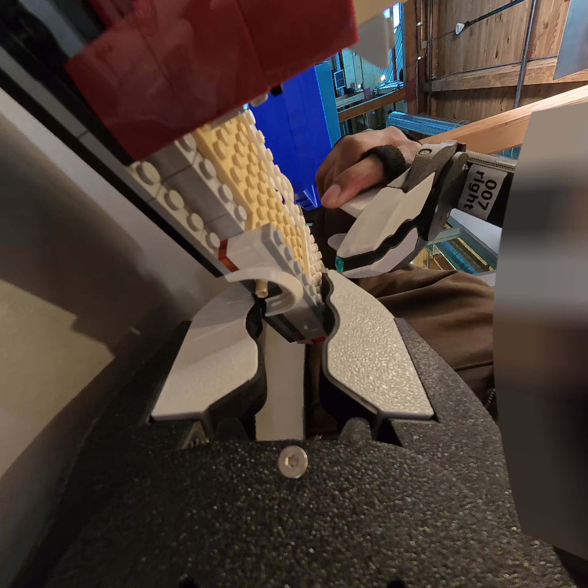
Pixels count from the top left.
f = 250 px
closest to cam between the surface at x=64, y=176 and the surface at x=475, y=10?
The surface at x=64, y=176, I think.

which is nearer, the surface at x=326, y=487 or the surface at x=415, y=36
That would be the surface at x=326, y=487.

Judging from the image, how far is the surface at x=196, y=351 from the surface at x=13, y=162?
Straight line: 7.8 centimeters.

